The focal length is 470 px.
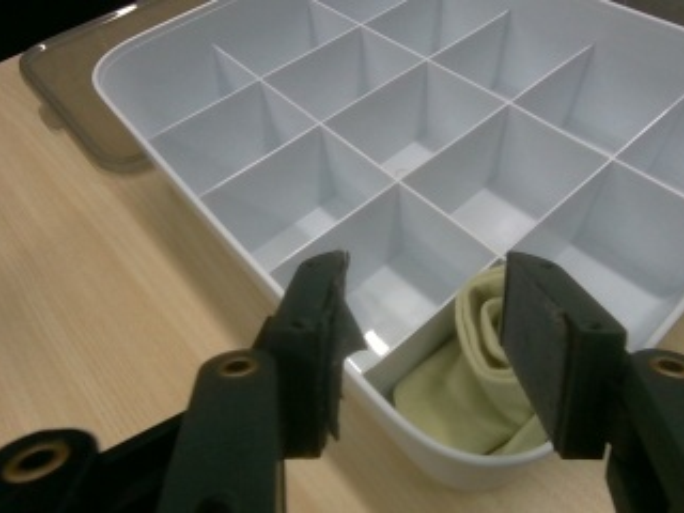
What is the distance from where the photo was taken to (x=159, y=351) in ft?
0.826

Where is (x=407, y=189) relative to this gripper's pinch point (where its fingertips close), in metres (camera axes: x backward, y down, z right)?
(-0.108, -0.038, 0.013)

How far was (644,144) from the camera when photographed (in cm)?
22.6

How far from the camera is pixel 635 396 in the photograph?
0.061m

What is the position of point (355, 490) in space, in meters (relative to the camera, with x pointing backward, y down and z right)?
(-0.196, 0.099, 0.006)

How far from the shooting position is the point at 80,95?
0.404 m

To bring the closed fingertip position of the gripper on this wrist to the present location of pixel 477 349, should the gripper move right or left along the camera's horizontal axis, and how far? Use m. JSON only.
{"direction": "right", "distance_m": 0.030}

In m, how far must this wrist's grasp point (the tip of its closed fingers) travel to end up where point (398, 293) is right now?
0.137

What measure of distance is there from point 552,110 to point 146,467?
0.286m

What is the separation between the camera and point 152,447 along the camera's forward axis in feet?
0.210

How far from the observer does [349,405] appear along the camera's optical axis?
217 mm

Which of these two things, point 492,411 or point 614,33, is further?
point 614,33

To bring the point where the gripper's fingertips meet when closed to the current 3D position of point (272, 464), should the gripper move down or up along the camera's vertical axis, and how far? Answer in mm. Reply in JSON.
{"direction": "down", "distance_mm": 17}

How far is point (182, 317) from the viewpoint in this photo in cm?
26.2

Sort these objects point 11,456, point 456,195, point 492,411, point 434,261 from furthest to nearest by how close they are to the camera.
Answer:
1. point 456,195
2. point 434,261
3. point 492,411
4. point 11,456

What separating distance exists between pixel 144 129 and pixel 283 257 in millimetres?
125

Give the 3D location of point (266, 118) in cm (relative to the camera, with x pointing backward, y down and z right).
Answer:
(-30.1, -8.8, -4.7)

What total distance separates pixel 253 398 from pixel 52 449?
0.078 feet

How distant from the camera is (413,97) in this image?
0.287 m

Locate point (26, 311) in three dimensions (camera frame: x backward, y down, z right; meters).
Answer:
(-0.282, 0.031, -0.180)

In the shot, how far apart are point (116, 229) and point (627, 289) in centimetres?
30.4

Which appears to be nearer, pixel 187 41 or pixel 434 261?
pixel 434 261

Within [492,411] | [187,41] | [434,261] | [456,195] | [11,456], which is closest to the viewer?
[11,456]

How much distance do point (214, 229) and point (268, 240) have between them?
0.275ft

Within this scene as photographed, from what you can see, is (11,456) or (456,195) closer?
(11,456)

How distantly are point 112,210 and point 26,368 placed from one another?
0.360 ft

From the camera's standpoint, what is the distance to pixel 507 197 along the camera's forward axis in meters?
0.274
